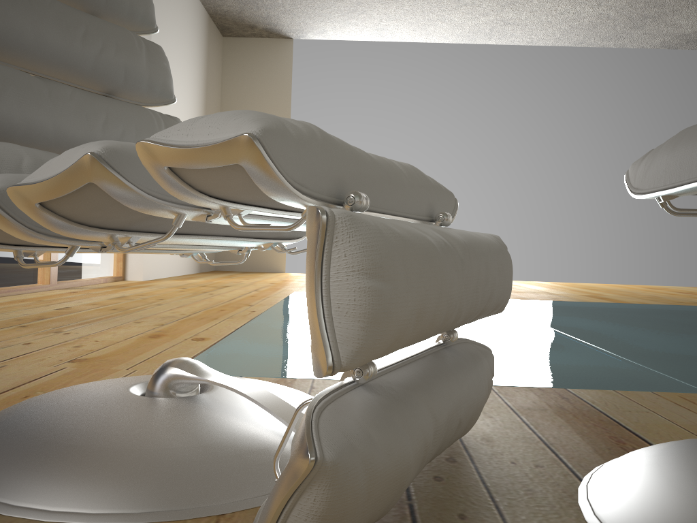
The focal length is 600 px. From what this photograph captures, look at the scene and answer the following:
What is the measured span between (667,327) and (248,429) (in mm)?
2192

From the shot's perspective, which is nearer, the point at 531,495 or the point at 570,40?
the point at 531,495

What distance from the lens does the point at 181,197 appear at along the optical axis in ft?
1.83

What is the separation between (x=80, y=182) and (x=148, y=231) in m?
0.16

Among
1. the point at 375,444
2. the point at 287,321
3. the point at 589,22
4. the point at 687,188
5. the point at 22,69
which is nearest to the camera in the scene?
the point at 375,444

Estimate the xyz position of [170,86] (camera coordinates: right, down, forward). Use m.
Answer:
(-0.35, -0.31, 1.19)

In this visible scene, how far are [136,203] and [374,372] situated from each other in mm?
276

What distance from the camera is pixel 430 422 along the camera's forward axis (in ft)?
2.04

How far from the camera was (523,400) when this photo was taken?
112 cm

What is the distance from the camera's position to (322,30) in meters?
6.04

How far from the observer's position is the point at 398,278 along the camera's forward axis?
46 centimetres

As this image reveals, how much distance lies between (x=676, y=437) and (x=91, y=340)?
138cm

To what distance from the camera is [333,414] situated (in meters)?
0.49

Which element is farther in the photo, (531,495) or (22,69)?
(22,69)

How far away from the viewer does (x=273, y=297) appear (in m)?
3.22

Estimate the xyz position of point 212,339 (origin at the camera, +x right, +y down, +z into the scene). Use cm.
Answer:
(-39, 27, 172)

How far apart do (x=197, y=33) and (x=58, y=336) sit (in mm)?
4300

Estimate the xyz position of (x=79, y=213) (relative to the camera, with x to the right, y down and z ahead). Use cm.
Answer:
(-27, -3, 60)

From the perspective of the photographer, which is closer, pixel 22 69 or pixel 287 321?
pixel 22 69

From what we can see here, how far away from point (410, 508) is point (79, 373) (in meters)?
0.85

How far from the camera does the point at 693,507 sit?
56 cm

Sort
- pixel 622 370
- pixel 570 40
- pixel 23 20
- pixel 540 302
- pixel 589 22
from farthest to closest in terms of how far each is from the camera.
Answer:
pixel 570 40, pixel 589 22, pixel 540 302, pixel 622 370, pixel 23 20

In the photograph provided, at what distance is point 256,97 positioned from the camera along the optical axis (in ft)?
20.7
